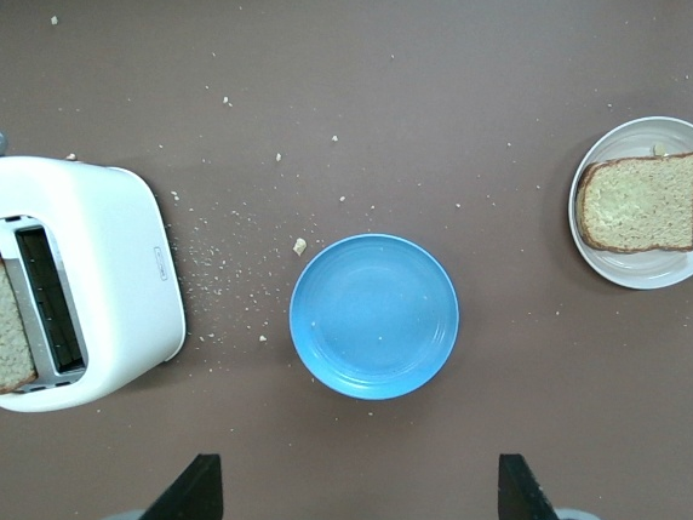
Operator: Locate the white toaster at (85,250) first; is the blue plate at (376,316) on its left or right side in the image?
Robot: Right
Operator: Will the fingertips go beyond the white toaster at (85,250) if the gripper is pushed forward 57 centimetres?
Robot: Yes
